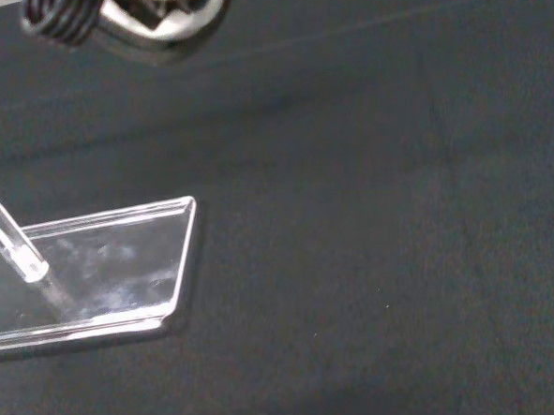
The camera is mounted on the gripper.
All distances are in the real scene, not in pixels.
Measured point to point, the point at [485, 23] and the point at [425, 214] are 21.4 cm apart.
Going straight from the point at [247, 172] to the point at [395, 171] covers 10.3 cm.
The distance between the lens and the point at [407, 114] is 40.1 cm.
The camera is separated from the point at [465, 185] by 33.8 cm.
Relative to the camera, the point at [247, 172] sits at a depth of 40.1 cm.
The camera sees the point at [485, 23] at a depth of 45.8 cm.
